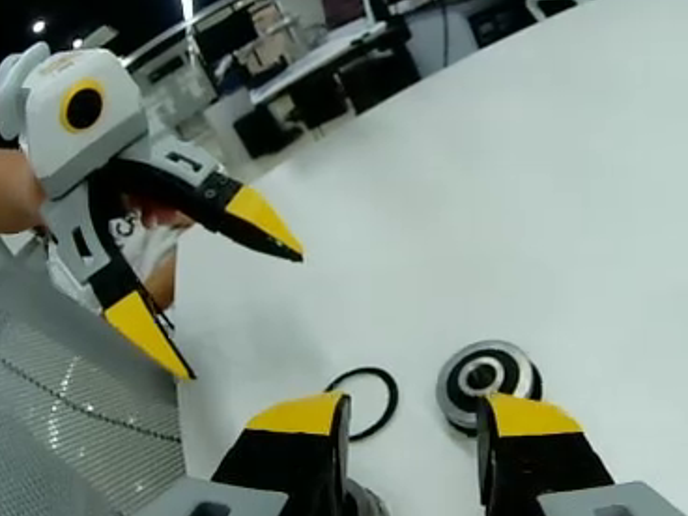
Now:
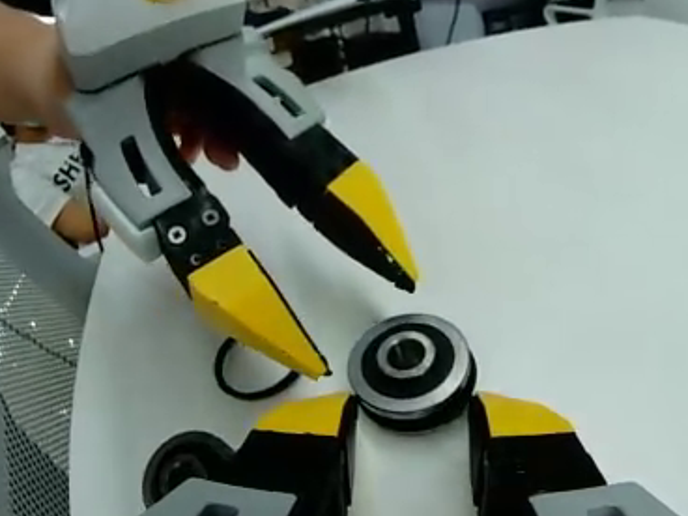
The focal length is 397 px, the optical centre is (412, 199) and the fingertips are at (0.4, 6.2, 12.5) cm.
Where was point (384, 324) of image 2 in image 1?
[460, 353]
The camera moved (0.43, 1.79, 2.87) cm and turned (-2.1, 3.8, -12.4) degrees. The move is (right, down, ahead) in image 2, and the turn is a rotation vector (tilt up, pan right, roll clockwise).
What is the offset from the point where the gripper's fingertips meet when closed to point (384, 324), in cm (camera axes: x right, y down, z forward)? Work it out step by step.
Same point in image 1: (460, 353)
Lens distortion: too large to triangulate
Depth ≈ 14.0 cm
Right of the camera ≈ -1.0 cm
Down from the camera ≈ 4.6 cm
From the fingertips = (right, down, depth) - fingertips = (-1.0, 4.6, 14.0) - (0.4, 6.2, 12.5) = (-1.4, -1.6, 1.5) cm
Between the fingers? maybe
